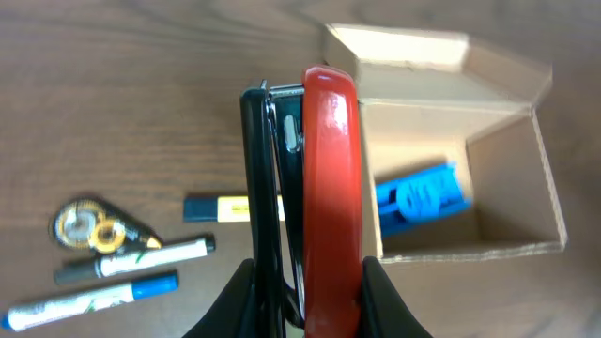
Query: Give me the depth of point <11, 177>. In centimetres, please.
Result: 29.1
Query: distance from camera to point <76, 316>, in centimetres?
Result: 27.4
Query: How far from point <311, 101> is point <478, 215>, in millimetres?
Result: 377
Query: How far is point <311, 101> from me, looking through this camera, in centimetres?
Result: 7.4
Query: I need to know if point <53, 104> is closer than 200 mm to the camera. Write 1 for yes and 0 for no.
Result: 0
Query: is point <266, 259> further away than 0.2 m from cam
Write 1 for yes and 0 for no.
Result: 0
